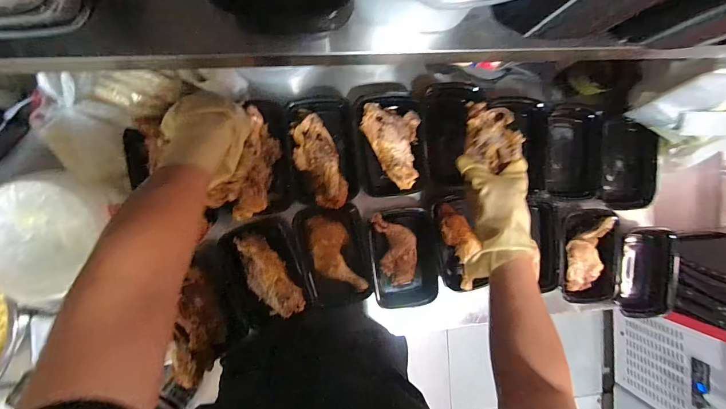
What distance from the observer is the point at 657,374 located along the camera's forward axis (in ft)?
5.224

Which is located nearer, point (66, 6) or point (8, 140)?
point (66, 6)

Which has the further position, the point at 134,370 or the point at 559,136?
the point at 559,136

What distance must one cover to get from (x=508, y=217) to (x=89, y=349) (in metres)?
0.531

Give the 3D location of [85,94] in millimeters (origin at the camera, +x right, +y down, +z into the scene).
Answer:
(-475, -189, 577)

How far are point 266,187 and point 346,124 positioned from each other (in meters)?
0.205

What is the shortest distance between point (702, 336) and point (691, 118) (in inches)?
48.31

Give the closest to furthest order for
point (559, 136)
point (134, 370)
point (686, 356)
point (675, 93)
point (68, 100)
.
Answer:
1. point (134, 370)
2. point (68, 100)
3. point (675, 93)
4. point (559, 136)
5. point (686, 356)

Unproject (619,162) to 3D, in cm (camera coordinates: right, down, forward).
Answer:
(61.7, -10.0, 81.1)

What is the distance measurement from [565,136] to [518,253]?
41.5 centimetres

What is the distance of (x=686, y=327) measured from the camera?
4.614 feet

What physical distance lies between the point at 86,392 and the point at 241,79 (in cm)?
55.5

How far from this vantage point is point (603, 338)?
1874mm

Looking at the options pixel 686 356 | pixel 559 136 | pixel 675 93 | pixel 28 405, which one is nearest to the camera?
pixel 28 405

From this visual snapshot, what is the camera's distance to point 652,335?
156.9 cm

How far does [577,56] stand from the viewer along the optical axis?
670 millimetres

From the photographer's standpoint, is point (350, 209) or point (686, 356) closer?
point (350, 209)

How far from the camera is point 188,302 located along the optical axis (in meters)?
0.622

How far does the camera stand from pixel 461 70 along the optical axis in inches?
28.25

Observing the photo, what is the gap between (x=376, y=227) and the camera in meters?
0.693

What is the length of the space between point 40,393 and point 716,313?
6.243 feet

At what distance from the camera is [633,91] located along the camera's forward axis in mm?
706

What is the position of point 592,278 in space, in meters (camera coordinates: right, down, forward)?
(0.541, 0.173, 0.795)
